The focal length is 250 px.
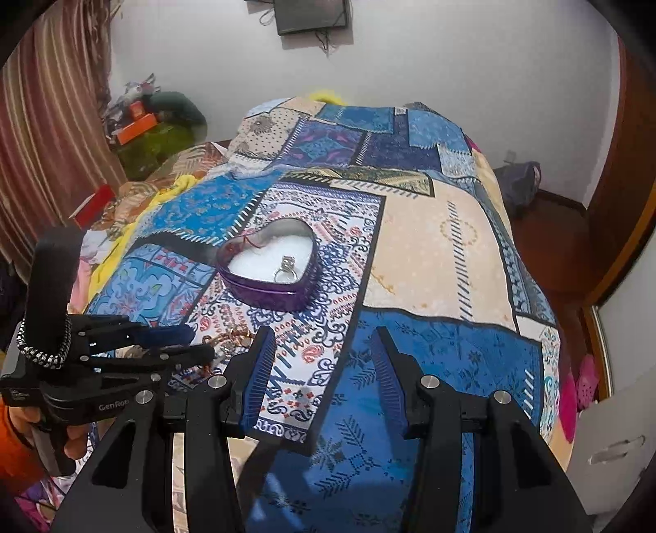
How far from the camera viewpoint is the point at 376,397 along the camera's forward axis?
0.486 feet

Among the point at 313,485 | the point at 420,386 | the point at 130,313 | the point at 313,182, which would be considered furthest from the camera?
the point at 313,182

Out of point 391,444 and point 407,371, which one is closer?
point 407,371

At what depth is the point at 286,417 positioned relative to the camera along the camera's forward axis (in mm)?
142

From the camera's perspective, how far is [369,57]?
3.353 feet

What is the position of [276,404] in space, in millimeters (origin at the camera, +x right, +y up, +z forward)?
(-29, -91, 154)

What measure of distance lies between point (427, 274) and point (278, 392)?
0.186 metres

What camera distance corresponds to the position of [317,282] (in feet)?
0.811

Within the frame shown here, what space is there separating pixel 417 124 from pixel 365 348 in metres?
0.734

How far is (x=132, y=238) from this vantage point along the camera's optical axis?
0.413 m

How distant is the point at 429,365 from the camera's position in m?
0.168

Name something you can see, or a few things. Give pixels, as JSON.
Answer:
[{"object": "striped curtain", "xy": [37, 143]}]

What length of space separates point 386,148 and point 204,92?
153.5cm

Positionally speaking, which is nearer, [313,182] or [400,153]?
[313,182]

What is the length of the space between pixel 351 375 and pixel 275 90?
1.678 meters

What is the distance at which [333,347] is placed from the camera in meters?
0.193

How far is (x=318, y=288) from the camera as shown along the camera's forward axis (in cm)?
24.1

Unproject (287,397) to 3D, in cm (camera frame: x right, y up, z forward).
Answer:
(-2.2, -8.8, 15.9)
